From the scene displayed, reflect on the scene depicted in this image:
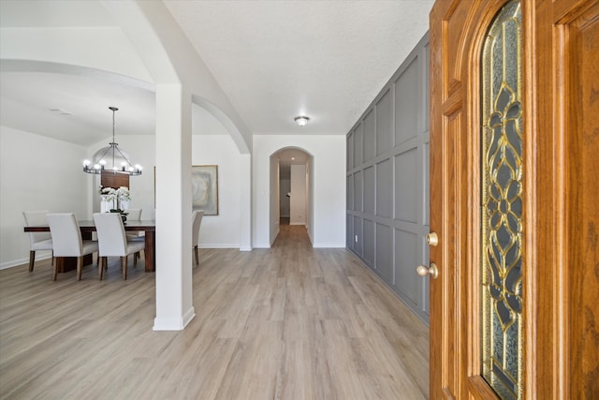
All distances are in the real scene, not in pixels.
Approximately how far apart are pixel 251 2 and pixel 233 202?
175 inches

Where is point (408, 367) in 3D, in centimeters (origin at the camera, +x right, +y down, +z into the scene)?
(71, 109, 162)

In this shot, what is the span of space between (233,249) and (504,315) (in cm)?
526

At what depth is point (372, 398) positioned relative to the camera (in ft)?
4.55

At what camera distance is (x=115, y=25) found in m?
2.07

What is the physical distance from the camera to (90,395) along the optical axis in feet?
4.65

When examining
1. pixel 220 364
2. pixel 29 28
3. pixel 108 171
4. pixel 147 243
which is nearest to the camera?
pixel 220 364

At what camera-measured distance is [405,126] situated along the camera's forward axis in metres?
2.59

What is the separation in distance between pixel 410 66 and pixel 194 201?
5007 millimetres

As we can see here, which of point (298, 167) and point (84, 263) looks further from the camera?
point (298, 167)

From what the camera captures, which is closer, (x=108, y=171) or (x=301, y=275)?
(x=301, y=275)

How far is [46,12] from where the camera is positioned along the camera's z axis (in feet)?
6.32

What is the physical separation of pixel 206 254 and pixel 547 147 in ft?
17.3

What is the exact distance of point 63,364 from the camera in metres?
1.68

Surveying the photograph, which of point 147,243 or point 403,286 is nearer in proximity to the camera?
point 403,286

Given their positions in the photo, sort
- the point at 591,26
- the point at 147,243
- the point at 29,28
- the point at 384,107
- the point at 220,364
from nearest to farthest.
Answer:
the point at 591,26
the point at 220,364
the point at 29,28
the point at 384,107
the point at 147,243

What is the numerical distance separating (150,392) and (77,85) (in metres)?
3.82

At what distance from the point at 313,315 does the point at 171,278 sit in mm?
1296

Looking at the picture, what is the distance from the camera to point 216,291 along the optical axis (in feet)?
9.71

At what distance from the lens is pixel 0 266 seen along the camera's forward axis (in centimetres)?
398

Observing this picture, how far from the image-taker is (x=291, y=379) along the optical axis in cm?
152

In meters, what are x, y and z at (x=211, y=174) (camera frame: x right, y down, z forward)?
(-2.01, -0.58, 5.76)

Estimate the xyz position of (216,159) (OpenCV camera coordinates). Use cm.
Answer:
(-191, -93, 577)
